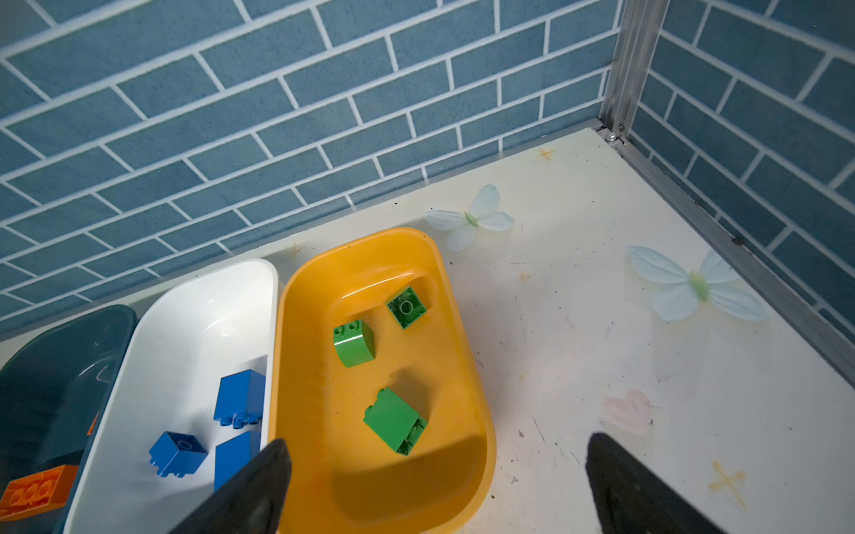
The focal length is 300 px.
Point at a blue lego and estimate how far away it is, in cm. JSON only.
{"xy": [179, 453], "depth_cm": 27.4}
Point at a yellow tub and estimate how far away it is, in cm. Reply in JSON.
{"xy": [360, 488], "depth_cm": 25.6}
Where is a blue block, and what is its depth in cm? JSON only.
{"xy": [242, 447], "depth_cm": 26.2}
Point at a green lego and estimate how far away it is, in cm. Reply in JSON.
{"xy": [393, 419], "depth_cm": 24.7}
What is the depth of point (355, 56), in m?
0.34
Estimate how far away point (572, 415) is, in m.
0.26
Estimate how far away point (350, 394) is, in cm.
30.2
